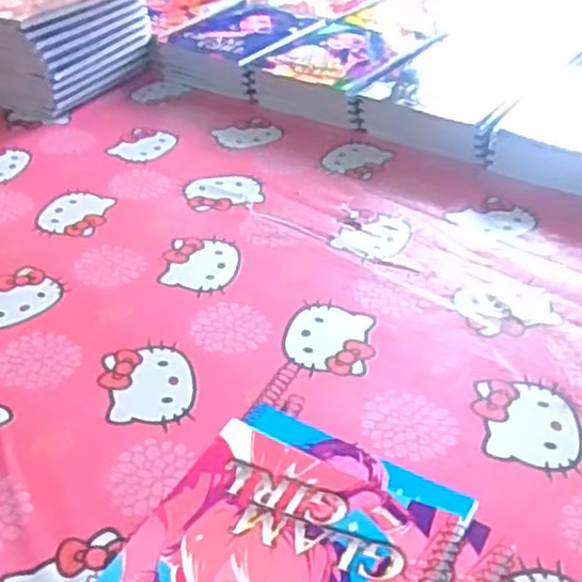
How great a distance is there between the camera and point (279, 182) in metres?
0.805

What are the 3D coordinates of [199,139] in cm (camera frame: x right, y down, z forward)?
(-11.0, -18.2, 89.1)

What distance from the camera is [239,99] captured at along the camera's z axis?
0.975 meters

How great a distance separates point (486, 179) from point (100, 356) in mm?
455

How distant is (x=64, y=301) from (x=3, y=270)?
76mm

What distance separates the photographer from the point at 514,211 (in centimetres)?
74.9

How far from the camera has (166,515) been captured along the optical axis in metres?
0.402

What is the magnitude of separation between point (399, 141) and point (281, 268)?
0.914ft

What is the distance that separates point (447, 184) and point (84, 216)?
1.255 ft

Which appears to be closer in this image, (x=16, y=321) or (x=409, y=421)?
(x=409, y=421)

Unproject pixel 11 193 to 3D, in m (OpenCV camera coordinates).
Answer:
(-0.299, -0.104, 0.795)

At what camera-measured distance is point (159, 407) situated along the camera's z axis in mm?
541

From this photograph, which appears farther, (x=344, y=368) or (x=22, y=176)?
(x=22, y=176)

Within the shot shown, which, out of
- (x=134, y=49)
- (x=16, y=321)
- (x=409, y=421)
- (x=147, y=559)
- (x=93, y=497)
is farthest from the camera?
(x=134, y=49)

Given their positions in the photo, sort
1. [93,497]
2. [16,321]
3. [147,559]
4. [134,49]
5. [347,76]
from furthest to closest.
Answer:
1. [134,49]
2. [347,76]
3. [16,321]
4. [93,497]
5. [147,559]

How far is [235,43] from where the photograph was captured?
101.4 cm

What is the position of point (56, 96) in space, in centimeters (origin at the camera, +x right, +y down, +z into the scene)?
(-29.5, -24.4, 93.2)

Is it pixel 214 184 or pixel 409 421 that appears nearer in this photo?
pixel 409 421

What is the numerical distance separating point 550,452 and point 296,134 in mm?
522

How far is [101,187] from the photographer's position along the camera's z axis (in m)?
0.803

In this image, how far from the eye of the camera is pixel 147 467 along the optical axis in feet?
1.632

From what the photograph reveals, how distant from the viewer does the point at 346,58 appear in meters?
0.966

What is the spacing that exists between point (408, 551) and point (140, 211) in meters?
0.484
